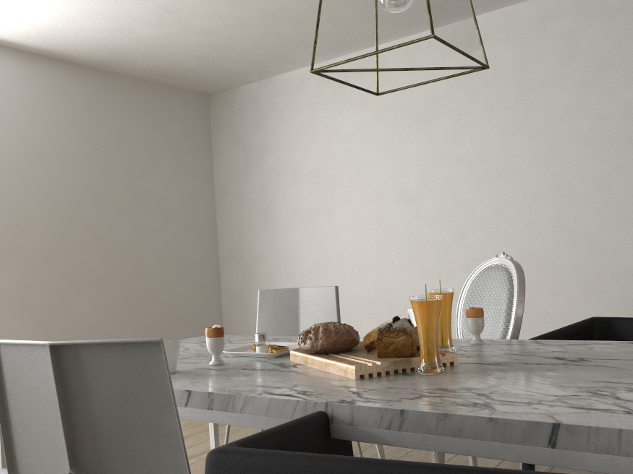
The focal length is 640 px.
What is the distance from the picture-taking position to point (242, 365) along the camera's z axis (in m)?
1.64

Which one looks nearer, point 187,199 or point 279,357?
point 279,357

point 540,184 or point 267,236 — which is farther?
point 267,236

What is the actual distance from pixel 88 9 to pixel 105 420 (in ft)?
10.8

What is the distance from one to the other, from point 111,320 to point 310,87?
230 centimetres

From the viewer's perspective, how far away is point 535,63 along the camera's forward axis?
3988mm

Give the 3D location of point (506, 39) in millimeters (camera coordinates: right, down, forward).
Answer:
(1190, -1243, 4094)

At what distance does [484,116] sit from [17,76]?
304 cm

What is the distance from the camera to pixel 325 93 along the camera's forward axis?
489 centimetres

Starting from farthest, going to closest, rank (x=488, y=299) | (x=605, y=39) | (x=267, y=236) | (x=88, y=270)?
(x=267, y=236), (x=88, y=270), (x=605, y=39), (x=488, y=299)

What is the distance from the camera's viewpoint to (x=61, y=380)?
944 millimetres

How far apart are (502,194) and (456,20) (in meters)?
2.82

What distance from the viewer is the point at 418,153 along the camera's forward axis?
4.44m

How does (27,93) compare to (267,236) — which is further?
(267,236)

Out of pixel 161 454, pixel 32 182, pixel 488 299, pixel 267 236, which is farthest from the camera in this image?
pixel 267 236

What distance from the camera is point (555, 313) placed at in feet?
12.9

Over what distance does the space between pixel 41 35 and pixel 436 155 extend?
8.68 ft

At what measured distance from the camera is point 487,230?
4.16m

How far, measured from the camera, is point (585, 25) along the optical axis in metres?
3.82

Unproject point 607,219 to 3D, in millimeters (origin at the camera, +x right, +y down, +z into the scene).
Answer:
(1677, -101, 3754)

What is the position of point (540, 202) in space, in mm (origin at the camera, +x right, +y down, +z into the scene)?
(1370, -209, 3968)

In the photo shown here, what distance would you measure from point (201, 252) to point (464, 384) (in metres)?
4.34

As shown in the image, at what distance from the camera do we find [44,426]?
998mm
